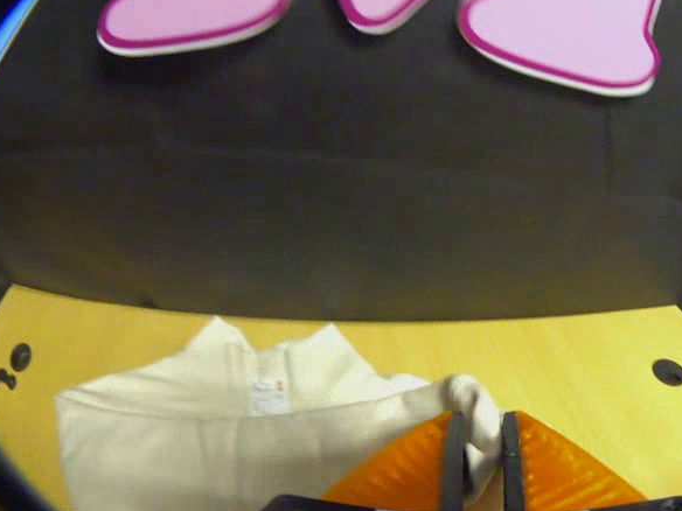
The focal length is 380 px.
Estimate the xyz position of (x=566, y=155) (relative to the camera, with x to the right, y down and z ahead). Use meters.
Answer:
(0.150, -0.081, 0.213)

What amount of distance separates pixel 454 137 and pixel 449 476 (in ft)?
0.670

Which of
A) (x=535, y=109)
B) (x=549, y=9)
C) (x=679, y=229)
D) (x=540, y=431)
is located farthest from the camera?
(x=679, y=229)

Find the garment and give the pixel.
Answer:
(209, 440)

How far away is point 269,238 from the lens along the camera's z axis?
0.924 ft

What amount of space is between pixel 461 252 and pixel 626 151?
0.528ft

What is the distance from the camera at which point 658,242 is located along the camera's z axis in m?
0.267

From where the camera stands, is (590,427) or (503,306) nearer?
(590,427)

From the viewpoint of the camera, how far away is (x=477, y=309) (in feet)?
1.202

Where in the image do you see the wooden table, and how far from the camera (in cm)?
[607,384], 29.5 cm

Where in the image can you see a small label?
(271, 394)

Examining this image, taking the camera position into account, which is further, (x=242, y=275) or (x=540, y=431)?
(x=242, y=275)

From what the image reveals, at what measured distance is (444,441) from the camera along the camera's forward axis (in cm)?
11.0

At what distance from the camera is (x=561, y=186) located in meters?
0.233

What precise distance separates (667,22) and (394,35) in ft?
0.592

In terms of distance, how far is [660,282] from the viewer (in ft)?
1.054

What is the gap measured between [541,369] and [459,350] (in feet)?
0.297

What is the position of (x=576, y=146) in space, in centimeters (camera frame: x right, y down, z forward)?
(15.3, -8.7, 20.6)

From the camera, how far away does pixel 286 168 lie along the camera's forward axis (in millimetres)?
236

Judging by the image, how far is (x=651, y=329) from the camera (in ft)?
1.162
